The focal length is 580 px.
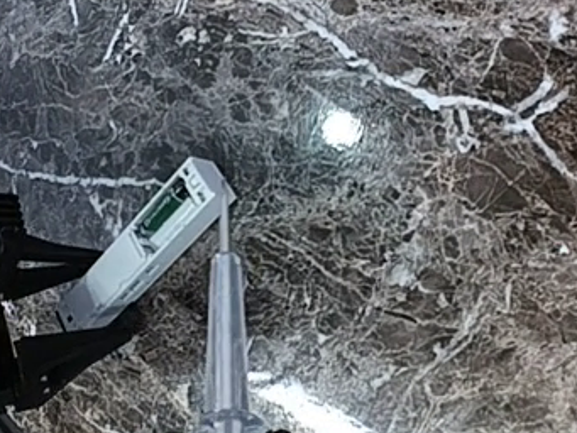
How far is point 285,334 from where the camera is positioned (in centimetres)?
30.2

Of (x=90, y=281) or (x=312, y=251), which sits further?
(x=90, y=281)

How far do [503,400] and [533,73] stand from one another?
14.7 centimetres

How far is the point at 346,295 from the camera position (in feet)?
0.94

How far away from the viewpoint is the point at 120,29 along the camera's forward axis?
1.273 ft

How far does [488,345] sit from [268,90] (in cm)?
17.8

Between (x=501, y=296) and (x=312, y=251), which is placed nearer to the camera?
(x=501, y=296)

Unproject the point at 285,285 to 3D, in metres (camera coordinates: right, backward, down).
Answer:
(-0.002, -0.304, 0.036)

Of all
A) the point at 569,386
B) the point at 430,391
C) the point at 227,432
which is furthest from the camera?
the point at 430,391

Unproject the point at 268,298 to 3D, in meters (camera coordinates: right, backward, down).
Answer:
(-0.011, -0.308, 0.044)

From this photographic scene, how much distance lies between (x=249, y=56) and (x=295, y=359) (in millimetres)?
172

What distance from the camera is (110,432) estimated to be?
36.0 cm

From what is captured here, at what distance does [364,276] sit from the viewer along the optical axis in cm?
28.2

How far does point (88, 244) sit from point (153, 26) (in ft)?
0.52

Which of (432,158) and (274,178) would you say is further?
(274,178)

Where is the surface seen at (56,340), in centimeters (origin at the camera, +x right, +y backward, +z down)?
(-12.8, -30.2, 7.2)

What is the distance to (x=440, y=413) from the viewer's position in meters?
0.26

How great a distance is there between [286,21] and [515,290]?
0.621 ft

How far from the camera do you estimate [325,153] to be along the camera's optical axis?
0.30m

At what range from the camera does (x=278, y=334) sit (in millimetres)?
304

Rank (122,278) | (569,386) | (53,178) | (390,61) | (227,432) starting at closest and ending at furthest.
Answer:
(227,432) → (569,386) → (390,61) → (122,278) → (53,178)

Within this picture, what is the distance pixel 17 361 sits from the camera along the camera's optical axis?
284 mm

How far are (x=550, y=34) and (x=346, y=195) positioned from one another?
0.417 feet
